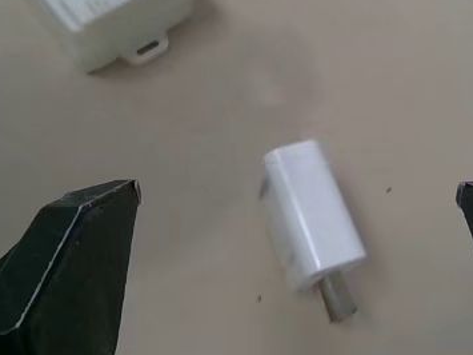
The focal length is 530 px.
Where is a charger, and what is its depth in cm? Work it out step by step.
Position in the image: (312, 224)
Endpoints: (280, 146), (347, 317)
Span in the image = √((347 − 280)² + (317 − 146)²) = 184 px
Physical span ≈ 6.4 cm
Distance from the camera = focal length × physical span / span in the image = 530 × 6.4 / 184 = 18.4 cm
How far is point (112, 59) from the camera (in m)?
0.219
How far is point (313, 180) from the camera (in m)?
0.182
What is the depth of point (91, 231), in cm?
7.5
